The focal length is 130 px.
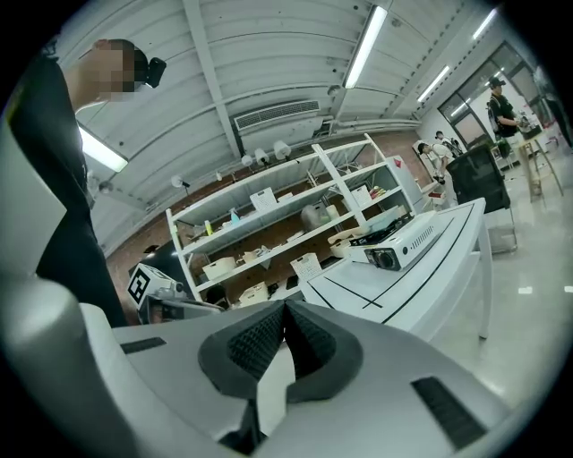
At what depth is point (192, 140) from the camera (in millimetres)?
1512

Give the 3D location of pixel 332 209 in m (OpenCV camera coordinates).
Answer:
(0.568, -0.277, 1.612)

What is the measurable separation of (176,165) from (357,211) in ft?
9.012

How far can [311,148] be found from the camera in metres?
2.277

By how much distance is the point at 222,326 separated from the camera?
0.250ft

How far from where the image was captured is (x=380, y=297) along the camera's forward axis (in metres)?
0.267

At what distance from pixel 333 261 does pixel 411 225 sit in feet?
3.806

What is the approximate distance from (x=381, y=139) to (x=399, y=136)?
971mm

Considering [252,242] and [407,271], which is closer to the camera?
[407,271]

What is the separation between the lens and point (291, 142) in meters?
2.133

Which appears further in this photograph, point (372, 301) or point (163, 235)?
point (163, 235)

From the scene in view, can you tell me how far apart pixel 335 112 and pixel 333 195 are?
63.00 inches

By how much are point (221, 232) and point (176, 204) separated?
156.0 cm

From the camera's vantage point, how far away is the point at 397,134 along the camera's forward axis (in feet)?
9.038

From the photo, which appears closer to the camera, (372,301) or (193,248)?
(372,301)

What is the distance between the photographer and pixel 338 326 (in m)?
0.074

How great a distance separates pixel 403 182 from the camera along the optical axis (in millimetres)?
1633

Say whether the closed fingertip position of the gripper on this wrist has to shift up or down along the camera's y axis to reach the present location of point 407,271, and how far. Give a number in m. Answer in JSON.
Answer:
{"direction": "down", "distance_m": 0.052}

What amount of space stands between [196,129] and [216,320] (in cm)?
228.3

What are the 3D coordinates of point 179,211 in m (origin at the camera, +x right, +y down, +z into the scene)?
(-1.878, -0.364, 2.010)

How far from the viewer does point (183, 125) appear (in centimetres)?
122.2

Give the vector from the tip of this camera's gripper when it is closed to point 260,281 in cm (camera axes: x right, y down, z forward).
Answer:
(-36.0, 65.4, 176.3)

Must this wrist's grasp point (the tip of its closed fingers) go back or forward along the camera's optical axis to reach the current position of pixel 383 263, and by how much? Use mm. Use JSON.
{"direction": "forward", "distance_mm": 241}

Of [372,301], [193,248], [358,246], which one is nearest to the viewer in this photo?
[372,301]

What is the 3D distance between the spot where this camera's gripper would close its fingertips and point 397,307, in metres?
0.265

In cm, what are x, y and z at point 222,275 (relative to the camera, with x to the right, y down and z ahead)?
(-63.4, 43.4, 123.8)

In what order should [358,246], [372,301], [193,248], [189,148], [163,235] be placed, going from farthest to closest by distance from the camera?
[163,235], [189,148], [193,248], [358,246], [372,301]
